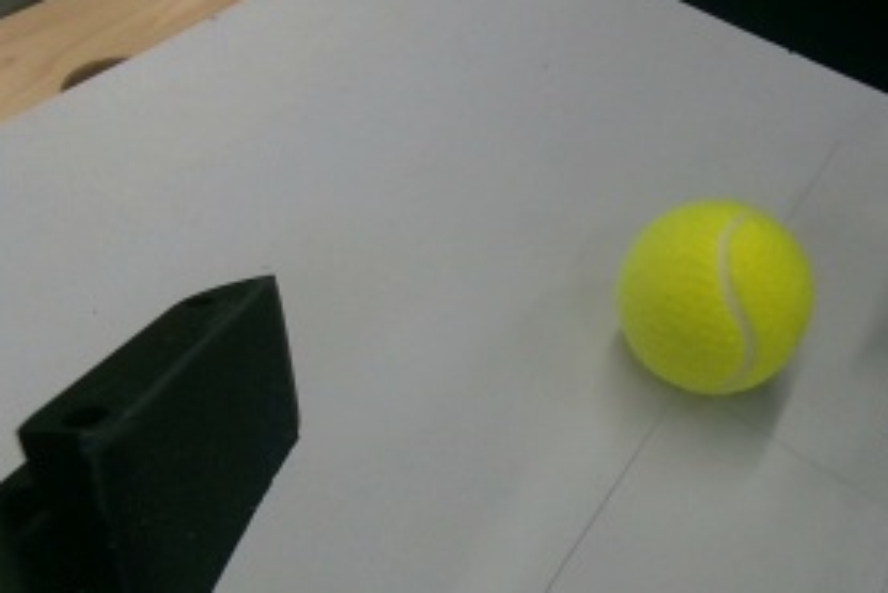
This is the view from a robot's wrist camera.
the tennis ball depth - 21.4 cm.
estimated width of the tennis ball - 6.1 cm.
